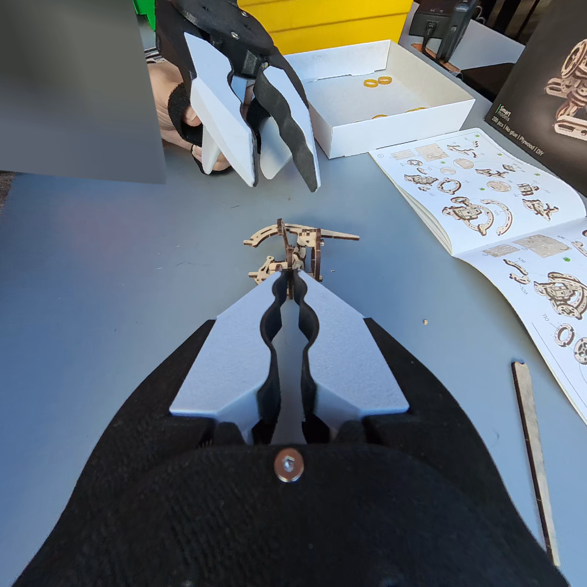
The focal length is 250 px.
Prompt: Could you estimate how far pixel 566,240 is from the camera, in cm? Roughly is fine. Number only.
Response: 20

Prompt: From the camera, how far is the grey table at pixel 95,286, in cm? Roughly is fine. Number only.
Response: 20

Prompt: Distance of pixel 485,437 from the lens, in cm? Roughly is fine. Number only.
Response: 14

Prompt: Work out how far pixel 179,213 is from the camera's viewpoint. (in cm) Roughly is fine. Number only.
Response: 23

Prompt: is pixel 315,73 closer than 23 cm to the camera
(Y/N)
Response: N

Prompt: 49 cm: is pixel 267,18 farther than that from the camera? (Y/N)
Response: N

